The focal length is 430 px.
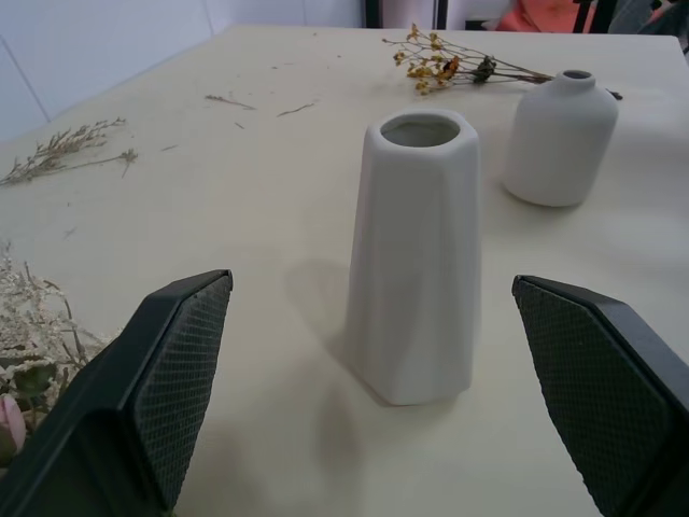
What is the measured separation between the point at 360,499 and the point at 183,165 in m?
0.333

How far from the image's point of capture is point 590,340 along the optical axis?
73 mm

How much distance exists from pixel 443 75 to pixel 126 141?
14.31 inches

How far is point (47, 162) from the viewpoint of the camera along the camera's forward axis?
42.4 centimetres

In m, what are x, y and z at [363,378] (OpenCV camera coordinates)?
(0.009, 0.058, 0.209)

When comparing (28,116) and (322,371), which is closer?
(322,371)

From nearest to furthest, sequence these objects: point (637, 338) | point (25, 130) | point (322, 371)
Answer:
1. point (637, 338)
2. point (322, 371)
3. point (25, 130)

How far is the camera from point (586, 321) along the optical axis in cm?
7.5

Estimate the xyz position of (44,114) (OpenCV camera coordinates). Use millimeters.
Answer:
(-379, -186, 532)

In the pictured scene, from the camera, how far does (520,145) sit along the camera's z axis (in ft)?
0.972

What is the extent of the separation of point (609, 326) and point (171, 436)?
0.243ft

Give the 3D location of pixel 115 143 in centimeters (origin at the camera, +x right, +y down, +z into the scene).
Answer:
(-24.1, -12.4, 44.5)

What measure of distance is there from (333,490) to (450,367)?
0.072 metres

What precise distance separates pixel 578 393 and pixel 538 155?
0.821 ft

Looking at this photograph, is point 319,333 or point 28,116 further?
point 28,116

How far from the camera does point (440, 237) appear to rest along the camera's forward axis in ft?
0.496

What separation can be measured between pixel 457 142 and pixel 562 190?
0.198 meters

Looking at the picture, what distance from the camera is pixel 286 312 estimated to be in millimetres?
247

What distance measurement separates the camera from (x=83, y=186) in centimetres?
38.3

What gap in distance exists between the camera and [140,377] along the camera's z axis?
61mm

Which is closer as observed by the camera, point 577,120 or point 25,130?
point 577,120

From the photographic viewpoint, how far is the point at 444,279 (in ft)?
0.528

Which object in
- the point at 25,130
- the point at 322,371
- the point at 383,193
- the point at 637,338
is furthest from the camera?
the point at 25,130
